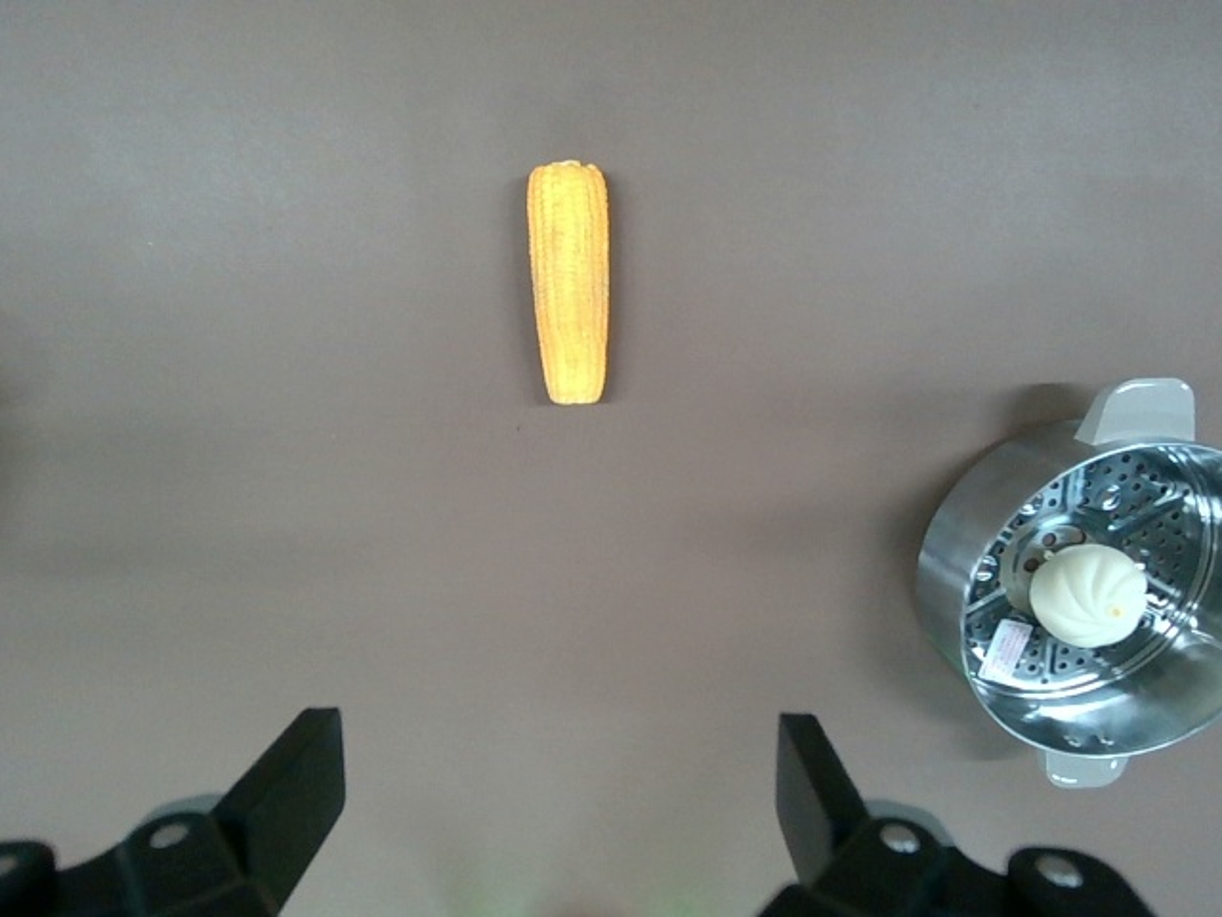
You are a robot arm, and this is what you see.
**Question:** In this image, is the corn narrower than 7 centimetres? True or false?
**Answer:** True

**Question:** The length of the corn is what? Use centimeters. Round it.
**Answer:** 15

**Question:** Give me the range from the camera to the corn. Use centimeters. Round it.
**Answer:** 45

